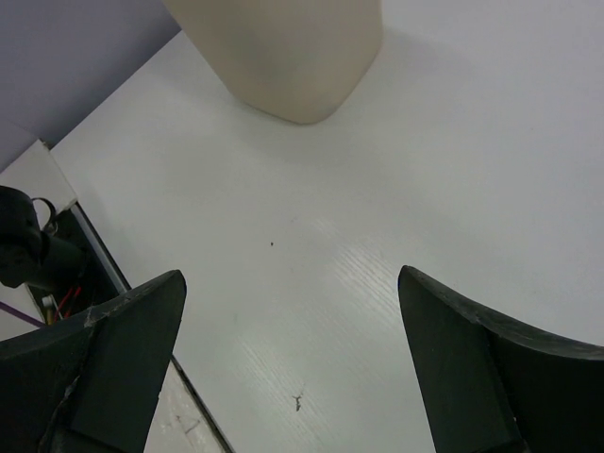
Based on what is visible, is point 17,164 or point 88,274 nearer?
point 88,274

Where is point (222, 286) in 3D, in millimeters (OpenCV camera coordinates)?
(-88, 61, 402)

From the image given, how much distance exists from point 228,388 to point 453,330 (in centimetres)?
31.1

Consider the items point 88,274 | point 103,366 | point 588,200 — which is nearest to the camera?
point 103,366

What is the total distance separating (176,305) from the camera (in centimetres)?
13.9

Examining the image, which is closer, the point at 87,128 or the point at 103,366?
the point at 103,366

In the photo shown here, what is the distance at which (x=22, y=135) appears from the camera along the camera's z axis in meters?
0.600

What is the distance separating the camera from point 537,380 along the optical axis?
60 millimetres

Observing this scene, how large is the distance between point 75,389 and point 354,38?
1.357 ft

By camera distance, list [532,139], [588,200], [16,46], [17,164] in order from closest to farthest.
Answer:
1. [588,200]
2. [532,139]
3. [16,46]
4. [17,164]

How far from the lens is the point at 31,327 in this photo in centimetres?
46.3

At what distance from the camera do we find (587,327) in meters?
0.288

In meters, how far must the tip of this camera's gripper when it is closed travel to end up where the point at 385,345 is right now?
0.212

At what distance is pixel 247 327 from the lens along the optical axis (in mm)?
375

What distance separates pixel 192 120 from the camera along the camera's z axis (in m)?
0.522

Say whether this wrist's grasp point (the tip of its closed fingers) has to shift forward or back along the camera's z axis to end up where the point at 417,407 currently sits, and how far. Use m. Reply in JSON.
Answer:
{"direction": "forward", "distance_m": 0.152}

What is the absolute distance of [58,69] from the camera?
1.892 feet

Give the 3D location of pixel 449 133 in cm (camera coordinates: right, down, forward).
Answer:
(15.4, -10.1, 39.1)

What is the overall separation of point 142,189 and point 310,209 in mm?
243

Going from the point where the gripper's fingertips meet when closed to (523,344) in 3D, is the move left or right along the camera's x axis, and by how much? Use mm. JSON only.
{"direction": "right", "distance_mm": 48}

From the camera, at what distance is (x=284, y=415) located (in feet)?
1.086

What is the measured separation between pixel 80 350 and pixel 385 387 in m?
0.284

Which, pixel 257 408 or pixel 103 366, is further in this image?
pixel 257 408

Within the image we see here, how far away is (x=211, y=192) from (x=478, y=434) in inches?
16.37

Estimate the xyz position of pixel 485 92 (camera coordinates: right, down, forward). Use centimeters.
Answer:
(19.5, -14.8, 39.8)

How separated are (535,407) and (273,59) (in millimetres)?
362

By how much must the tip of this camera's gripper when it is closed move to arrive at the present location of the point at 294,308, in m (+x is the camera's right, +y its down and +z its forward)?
(-0.004, 0.058, 0.219)
